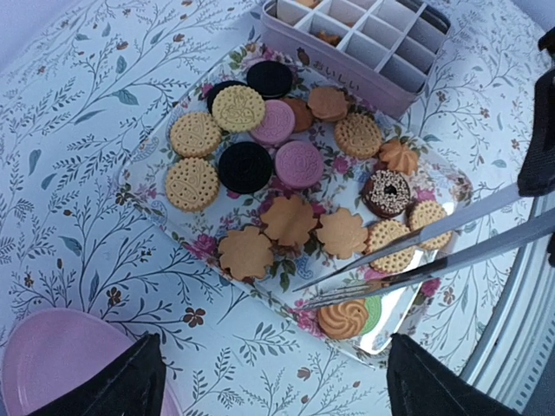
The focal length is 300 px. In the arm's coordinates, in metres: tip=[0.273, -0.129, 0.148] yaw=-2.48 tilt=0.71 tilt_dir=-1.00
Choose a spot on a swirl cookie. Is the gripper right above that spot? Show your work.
Swirl cookie: at (342, 321)
Going straight down, the gripper lands at: (262, 312)
Offset right in the image ≈ 0.061 m
Offset up in the image ≈ -0.007 m
Image right, in the arm's axes = (cos(yaw), sin(yaw)) = (cos(-2.48), sin(-2.48)) = (-0.789, -0.614)
Image up, in the arm's axes = (-sin(yaw), cos(yaw)) = (0.614, -0.789)
Move = offset right × image right + offset up × image up = 0.061 × (-0.789, -0.614) + (-0.007) × (0.614, -0.789) = (-0.052, -0.032) m
Target = tip + move = (0.273, -0.129) + (-0.052, -0.032) = (0.221, -0.161) m
Distance to move = √((-0.052)² + (-0.032)²) = 0.061 m
Lined up (within 0.02 m)? 0.061 ≥ 0.02, so no
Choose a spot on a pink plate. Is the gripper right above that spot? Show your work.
Pink plate: at (58, 347)
Going straight down, the gripper lands at: (262, 312)
Offset right in the image ≈ -0.190 m
Offset up in the image ≈ -0.049 m
Image right, in the arm's axes = (cos(yaw), sin(yaw)) = (cos(-2.48), sin(-2.48)) = (-0.789, -0.614)
Image up, in the arm's axes = (-sin(yaw), cos(yaw)) = (0.614, -0.789)
Move = offset right × image right + offset up × image up = -0.190 × (-0.789, -0.614) + (-0.049) × (0.614, -0.789) = (0.120, 0.155) m
Target = tip + move = (0.273, -0.129) + (0.120, 0.155) = (0.393, 0.026) m
Distance to move = √(0.120² + 0.155²) = 0.196 m
Lined up (within 0.02 m)? 0.196 ≥ 0.02, so no
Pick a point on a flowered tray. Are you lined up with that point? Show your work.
Flowered tray: at (438, 181)
Going straight down, the gripper lands at: (262, 312)
Offset right in the image ≈ 0.180 m
Offset up in the image ≈ 0.119 m
Image right, in the arm's axes = (cos(yaw), sin(yaw)) = (cos(-2.48), sin(-2.48)) = (-0.789, -0.614)
Image up, in the arm's axes = (-sin(yaw), cos(yaw)) = (0.614, -0.789)
Move = offset right × image right + offset up × image up = 0.180 × (-0.789, -0.614) + 0.119 × (0.614, -0.789) = (-0.069, -0.204) m
Target = tip + move = (0.273, -0.129) + (-0.069, -0.204) = (0.204, -0.333) m
Distance to move = √((-0.069)² + (-0.204)²) = 0.215 m
Lined up (within 0.02 m)? 0.215 ≥ 0.02, so no
